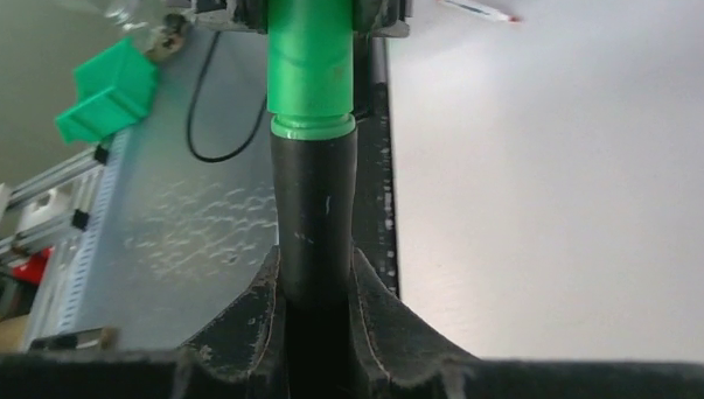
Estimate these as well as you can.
The spot at (89,249) lies at roughly 70.8cm from the camera.
Between the spot at (162,209) and the spot at (272,67), the more distant from the lens is the spot at (162,209).
The green cap seen at (311,28) and the thick black pen seen at (316,225) are 3.5cm apart.
The thick black pen seen at (316,225) is at a depth of 9.5cm.
In camera coordinates, the green cap seen at (311,28) has a depth of 8.5cm.
The z-distance from the camera to the spot at (415,287) is 41.6cm.
